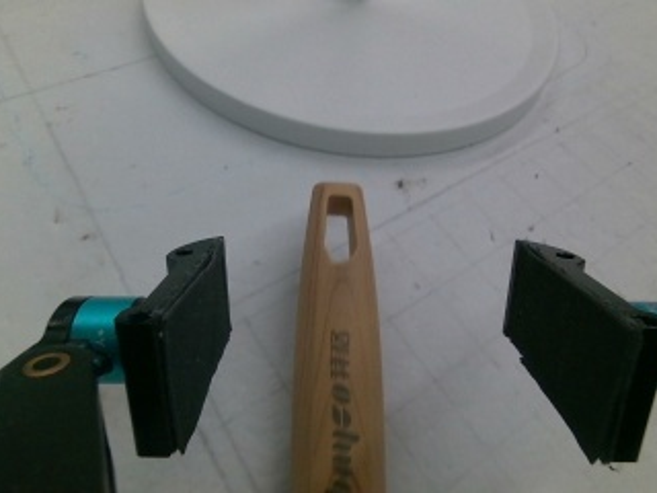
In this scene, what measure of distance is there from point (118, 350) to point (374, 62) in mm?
172

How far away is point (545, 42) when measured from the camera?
22.3cm

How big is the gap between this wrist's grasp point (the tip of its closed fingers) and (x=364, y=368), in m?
0.02

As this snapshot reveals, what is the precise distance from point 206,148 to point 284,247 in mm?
55

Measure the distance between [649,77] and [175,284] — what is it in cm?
26.9

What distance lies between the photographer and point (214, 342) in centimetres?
9.2

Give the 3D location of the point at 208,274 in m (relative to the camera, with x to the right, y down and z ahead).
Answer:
(-0.024, 0.006, 0.089)

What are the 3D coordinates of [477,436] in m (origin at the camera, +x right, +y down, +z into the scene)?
(0.043, 0.055, 0.130)

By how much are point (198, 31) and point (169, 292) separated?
0.16 meters

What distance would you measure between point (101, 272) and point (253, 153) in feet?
0.23

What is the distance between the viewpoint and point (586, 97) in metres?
0.22

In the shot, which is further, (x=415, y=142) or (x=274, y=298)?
(x=415, y=142)

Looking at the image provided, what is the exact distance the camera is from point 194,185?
16.6 cm

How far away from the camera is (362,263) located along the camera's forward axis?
129 mm

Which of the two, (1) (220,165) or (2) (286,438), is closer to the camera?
(2) (286,438)

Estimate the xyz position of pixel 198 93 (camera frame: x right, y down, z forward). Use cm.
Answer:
(-5.5, -6.4, 18.7)

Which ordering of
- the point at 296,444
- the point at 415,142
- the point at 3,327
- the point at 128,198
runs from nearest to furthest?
the point at 296,444
the point at 3,327
the point at 128,198
the point at 415,142

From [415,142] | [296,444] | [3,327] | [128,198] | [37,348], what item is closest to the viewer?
[37,348]

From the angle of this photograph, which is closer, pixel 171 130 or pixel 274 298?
pixel 274 298

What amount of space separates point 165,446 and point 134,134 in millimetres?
139

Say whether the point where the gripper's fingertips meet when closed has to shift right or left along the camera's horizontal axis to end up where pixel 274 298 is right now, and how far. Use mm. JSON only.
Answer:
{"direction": "left", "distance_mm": 26}

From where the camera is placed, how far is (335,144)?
0.585 ft

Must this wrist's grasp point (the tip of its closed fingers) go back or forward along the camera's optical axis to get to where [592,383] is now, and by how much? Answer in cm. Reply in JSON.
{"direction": "back", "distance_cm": 3.8}

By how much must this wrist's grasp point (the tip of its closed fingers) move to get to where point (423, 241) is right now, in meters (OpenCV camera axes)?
(0.026, -0.009, 0.051)

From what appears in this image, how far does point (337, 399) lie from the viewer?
0.11m

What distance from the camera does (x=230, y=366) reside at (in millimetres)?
133

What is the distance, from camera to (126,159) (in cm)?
16.9
